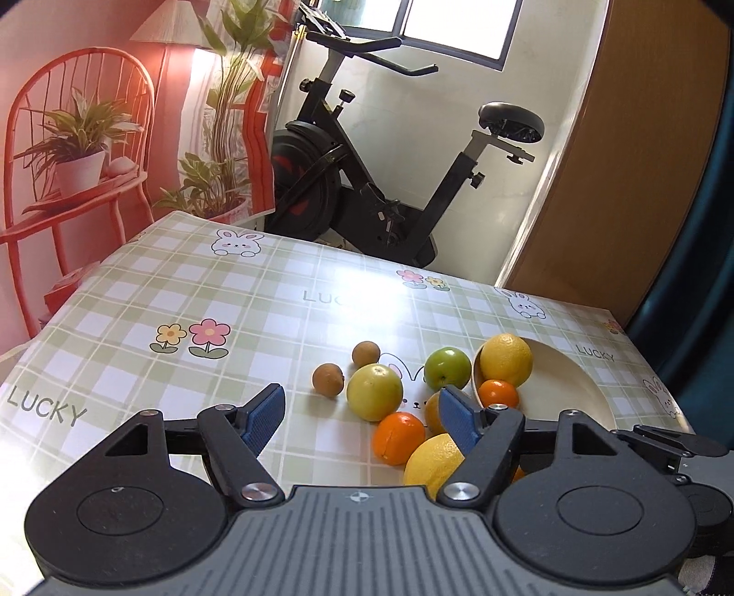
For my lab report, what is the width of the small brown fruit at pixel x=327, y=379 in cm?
around 2.7cm
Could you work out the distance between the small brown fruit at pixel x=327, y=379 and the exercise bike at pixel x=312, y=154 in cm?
around 102.9cm
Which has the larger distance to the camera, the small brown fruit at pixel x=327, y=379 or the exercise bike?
the exercise bike
